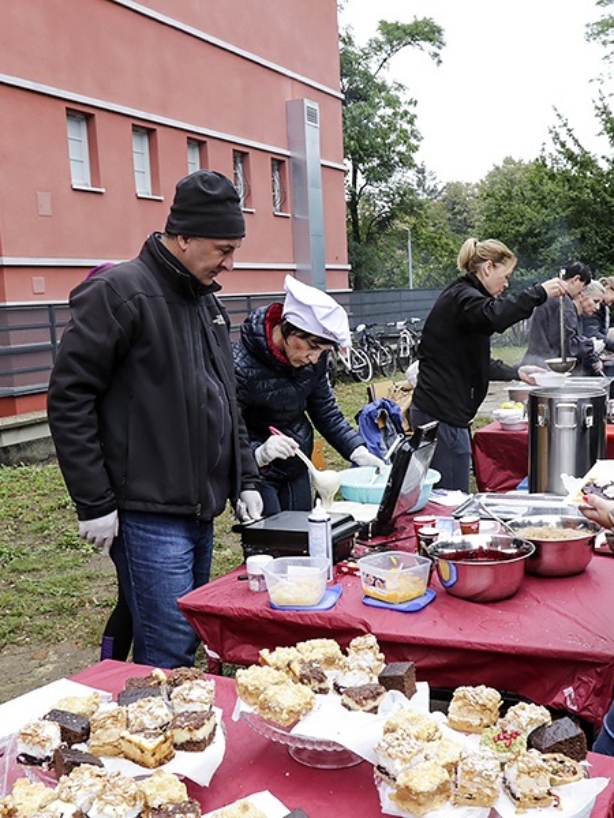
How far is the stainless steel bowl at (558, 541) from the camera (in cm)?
241.2
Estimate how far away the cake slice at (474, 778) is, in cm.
127.2
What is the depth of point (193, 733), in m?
1.458
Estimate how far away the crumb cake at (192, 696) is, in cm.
154.7
